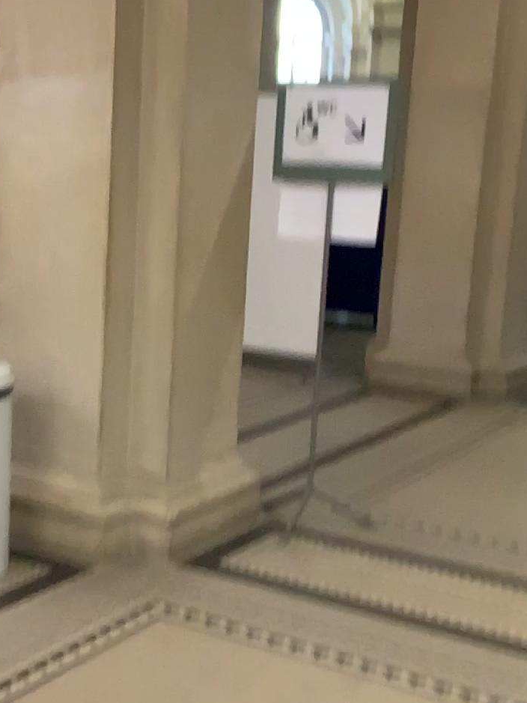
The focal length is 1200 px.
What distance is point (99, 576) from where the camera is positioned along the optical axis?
14.1 feet

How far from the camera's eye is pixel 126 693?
3341mm

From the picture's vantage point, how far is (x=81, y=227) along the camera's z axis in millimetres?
4379

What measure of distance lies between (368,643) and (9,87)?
239cm

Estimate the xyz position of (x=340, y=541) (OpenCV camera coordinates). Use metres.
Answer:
(0.31, 0.77, 4.83)

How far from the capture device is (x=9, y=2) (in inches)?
174

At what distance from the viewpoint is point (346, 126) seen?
191 inches

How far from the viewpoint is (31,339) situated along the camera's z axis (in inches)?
178

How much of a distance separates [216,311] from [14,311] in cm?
78

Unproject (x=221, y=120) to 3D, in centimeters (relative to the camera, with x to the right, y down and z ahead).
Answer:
(-15, -86, 450)

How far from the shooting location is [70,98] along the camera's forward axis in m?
4.32

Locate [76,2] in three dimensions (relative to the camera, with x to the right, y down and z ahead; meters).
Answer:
(-0.66, -1.23, 4.25)

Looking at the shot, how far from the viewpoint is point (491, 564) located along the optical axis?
185 inches

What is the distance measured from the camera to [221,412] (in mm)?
4834
